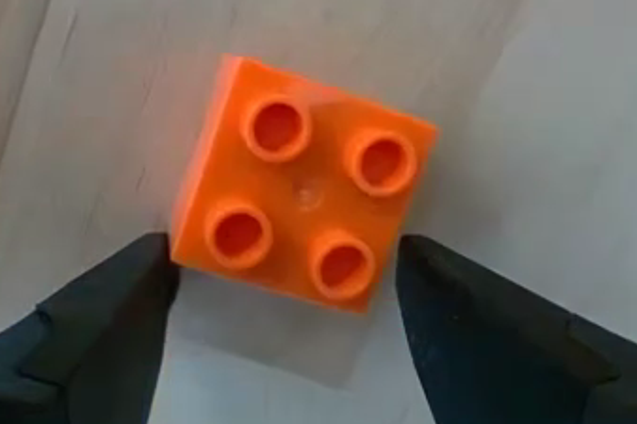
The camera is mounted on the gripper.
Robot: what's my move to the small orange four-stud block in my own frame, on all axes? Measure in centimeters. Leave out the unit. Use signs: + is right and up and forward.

0.1, 2.0, -1.0

